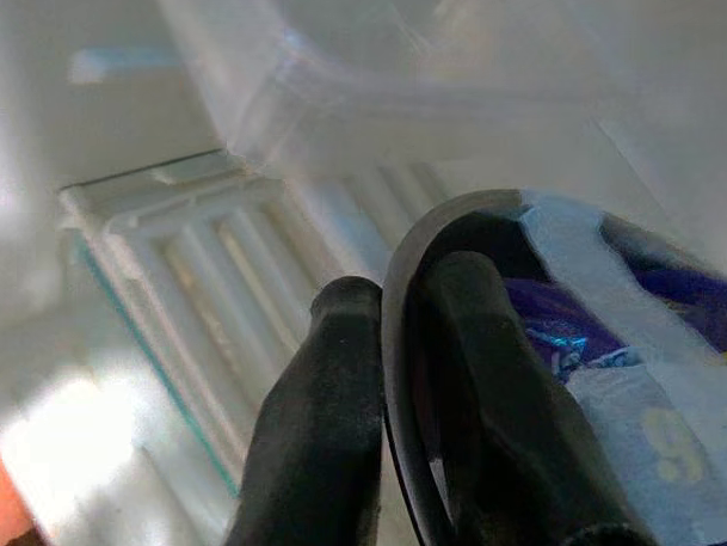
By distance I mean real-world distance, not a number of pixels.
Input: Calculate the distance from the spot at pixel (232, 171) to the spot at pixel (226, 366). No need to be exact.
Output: ~12 cm
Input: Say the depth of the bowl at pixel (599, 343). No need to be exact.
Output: ~10 cm
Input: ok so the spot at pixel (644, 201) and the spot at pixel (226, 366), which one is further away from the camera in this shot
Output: the spot at pixel (644, 201)
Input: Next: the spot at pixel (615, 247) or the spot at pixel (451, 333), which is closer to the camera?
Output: the spot at pixel (451, 333)
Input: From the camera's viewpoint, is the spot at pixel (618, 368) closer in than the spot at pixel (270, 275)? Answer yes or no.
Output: yes
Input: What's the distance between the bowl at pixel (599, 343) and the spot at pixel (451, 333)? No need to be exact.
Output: ~5 cm
